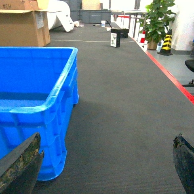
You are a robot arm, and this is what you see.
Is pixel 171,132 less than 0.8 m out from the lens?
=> Yes
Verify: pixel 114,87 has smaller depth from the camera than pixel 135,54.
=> Yes
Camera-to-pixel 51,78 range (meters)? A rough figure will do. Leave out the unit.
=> 0.53
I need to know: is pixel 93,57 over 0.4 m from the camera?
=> Yes
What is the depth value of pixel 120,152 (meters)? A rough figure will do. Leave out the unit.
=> 0.36
